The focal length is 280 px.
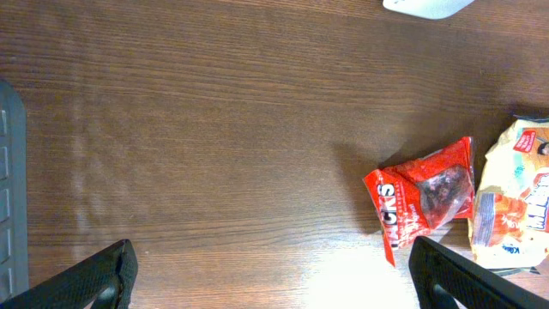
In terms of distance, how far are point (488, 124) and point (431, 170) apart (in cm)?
12.7

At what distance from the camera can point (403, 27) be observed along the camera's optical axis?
339 millimetres

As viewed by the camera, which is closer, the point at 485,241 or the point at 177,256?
the point at 177,256

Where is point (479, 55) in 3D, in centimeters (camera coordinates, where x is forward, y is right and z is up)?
(36.2, 26.8, 13.1)

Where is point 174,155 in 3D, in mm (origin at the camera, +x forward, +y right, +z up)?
(309, -112, -1)

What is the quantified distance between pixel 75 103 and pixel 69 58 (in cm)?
4.5

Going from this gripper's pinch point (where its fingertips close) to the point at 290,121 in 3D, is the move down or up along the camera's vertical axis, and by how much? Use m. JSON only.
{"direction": "up", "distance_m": 0.073}

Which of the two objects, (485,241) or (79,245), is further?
(485,241)

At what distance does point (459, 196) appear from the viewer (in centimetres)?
33.7

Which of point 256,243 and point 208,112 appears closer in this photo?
point 208,112

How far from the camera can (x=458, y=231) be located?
390 millimetres

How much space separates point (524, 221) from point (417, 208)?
0.169 metres

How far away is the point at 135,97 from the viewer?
0.294m

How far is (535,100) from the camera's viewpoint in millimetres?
387

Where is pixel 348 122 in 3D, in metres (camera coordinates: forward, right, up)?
(0.341, 0.089, 0.040)

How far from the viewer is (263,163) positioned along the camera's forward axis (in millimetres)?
328

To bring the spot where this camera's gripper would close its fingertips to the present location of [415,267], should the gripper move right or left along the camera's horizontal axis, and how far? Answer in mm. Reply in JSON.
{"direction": "right", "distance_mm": 47}

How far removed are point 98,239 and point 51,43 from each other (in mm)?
208

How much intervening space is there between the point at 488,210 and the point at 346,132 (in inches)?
8.35

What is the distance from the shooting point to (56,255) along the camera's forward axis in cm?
29.9

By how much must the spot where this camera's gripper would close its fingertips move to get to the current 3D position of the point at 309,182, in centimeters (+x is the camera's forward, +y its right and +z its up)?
(24.6, 4.2, 0.1)

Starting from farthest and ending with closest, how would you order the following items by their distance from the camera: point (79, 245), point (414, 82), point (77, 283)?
1. point (414, 82)
2. point (79, 245)
3. point (77, 283)

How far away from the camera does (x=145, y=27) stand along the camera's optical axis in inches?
11.34

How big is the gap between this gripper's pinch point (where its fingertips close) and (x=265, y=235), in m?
0.253

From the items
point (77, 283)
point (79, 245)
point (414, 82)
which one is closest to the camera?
point (77, 283)

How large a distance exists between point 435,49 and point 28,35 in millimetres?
452

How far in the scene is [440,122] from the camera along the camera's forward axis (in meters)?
0.364
